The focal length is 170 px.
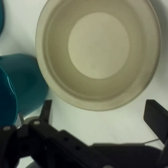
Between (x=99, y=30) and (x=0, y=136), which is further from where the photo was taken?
(x=99, y=30)

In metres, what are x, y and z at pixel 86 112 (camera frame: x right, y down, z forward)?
(0.003, 0.046, 0.275)

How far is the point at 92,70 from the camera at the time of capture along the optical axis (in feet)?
0.813

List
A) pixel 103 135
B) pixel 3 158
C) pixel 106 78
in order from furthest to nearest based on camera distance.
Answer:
pixel 103 135 > pixel 106 78 > pixel 3 158

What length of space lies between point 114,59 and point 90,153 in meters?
0.168

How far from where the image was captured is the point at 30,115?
0.335 meters

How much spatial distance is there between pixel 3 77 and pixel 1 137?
0.253 m

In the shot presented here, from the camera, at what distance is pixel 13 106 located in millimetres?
314

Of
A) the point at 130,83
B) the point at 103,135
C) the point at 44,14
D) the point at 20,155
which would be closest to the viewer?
the point at 20,155

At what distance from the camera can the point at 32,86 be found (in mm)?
253

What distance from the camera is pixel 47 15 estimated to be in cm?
21.8

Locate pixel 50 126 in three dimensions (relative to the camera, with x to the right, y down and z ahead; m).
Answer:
(-0.022, 0.028, 0.110)

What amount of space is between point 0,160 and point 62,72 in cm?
18.1

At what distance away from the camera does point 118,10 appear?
198 mm

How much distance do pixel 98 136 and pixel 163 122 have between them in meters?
0.154

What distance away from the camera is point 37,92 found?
0.264 meters

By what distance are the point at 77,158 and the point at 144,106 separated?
17.6 centimetres

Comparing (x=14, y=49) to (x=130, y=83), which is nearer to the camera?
(x=130, y=83)

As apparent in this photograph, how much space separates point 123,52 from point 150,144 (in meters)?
0.130

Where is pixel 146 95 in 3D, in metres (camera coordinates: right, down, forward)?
(0.079, 0.014, 0.228)

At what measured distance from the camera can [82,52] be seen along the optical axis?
0.810 ft

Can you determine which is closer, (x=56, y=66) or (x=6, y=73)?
(x=6, y=73)

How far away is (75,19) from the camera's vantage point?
23.5cm
